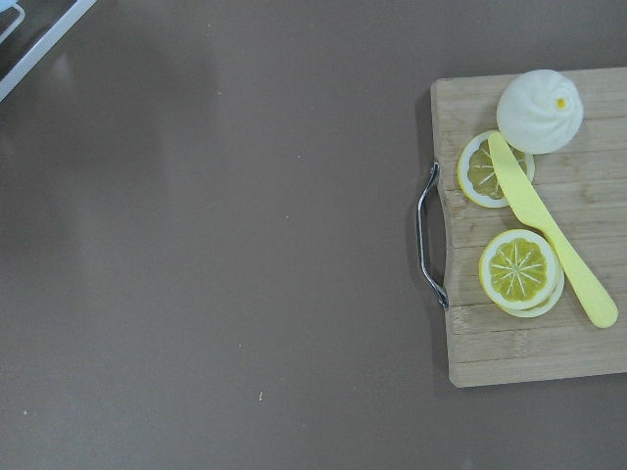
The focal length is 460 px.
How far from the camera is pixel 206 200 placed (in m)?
0.357

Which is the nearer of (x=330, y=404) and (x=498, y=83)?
(x=498, y=83)

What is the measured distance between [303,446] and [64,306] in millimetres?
220

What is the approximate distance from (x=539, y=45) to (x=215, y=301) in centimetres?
32.7

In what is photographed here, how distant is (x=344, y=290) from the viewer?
0.363m

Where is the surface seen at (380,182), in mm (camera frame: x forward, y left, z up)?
(360, -53, 44)

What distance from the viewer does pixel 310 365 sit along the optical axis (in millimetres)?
365

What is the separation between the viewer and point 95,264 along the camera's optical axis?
0.357 metres

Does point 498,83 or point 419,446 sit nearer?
point 498,83

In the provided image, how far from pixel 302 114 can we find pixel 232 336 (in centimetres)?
18.4

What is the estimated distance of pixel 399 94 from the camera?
35.8cm

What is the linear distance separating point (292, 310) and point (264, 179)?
0.106 m

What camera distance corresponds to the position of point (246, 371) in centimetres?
36.4

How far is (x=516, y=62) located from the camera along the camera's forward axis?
35.9 cm

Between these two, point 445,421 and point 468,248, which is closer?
point 468,248

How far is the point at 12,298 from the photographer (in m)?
0.356

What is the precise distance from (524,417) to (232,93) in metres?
0.351

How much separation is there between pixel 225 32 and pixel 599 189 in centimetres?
31.2

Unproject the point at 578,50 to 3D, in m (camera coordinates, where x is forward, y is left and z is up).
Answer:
(0.360, -0.210, 0.149)

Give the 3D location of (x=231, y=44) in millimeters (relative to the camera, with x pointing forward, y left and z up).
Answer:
(353, 64, 150)

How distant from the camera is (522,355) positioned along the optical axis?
352 millimetres
